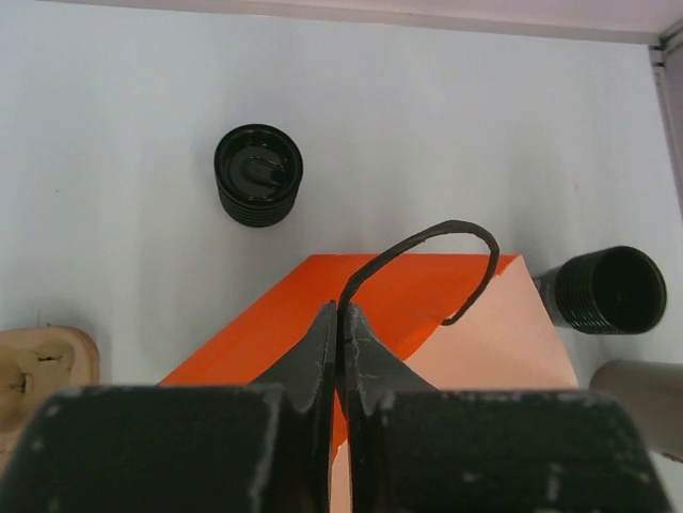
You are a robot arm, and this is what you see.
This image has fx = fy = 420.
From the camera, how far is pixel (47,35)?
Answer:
The depth is 494 mm.
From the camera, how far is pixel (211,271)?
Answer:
The depth is 482 mm.
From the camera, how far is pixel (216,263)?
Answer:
The depth is 485 mm.
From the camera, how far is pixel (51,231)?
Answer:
The depth is 458 mm.
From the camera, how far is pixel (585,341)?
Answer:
The depth is 556 mm.
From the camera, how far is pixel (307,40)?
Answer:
The depth is 556 mm.
